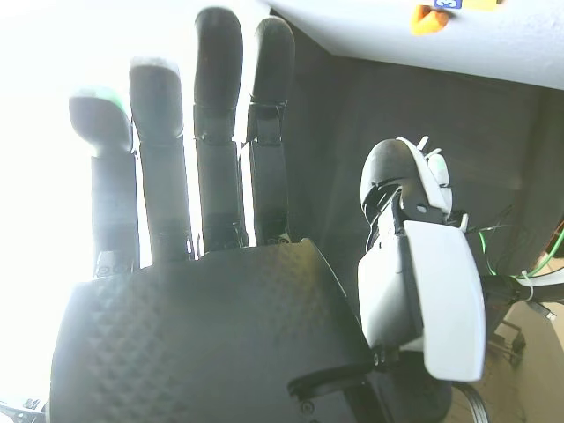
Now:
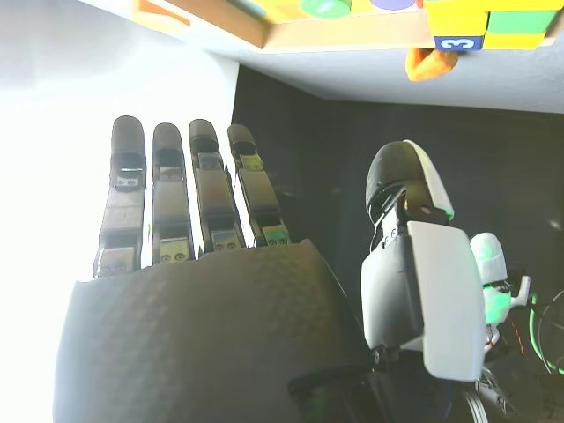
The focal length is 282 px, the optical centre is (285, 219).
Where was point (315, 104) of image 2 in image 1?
[323, 57]
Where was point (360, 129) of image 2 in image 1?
[361, 84]
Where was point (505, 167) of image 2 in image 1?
[477, 126]
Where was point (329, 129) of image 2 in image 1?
[333, 81]
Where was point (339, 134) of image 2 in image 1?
[342, 87]
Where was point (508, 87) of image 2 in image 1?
[485, 52]
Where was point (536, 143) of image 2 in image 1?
[503, 106]
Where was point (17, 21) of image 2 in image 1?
out of view
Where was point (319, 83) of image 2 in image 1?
[333, 35]
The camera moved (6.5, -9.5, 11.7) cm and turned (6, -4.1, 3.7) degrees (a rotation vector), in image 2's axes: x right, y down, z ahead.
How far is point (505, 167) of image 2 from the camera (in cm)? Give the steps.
Same point in image 1: (477, 126)
Lens distortion: too large to triangulate
Depth by eye ~ 60.0 cm
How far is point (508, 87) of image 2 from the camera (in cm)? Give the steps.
Same point in image 1: (485, 52)
Lens distortion: too large to triangulate
Depth by eye ~ 40.9 cm
